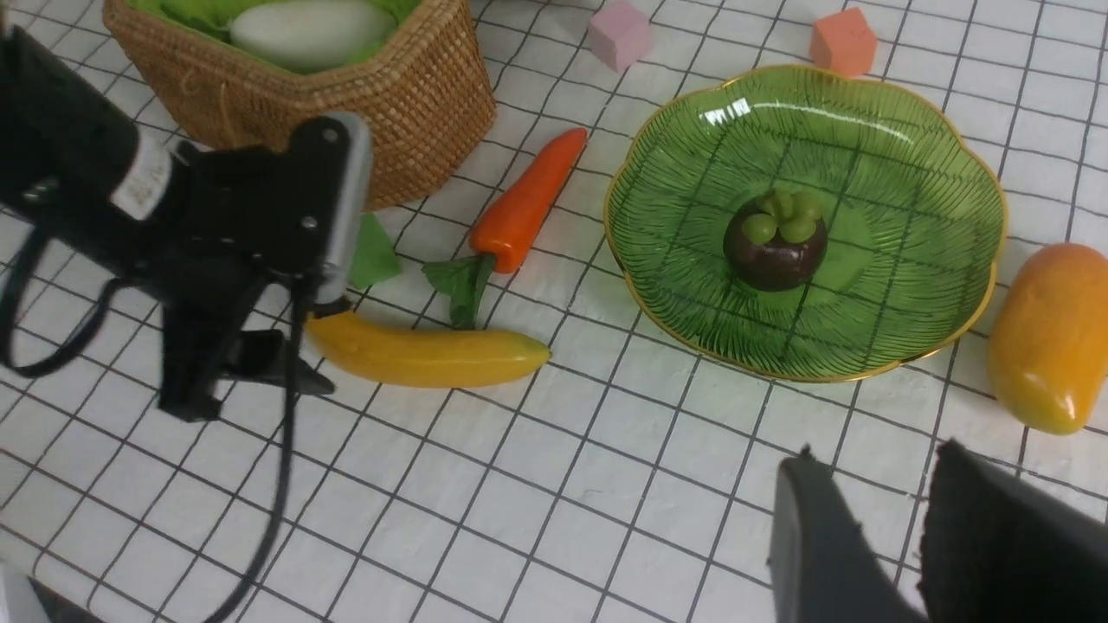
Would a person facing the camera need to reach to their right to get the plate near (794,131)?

No

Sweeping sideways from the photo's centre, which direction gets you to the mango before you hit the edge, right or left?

Right

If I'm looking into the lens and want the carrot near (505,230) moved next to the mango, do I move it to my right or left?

Left

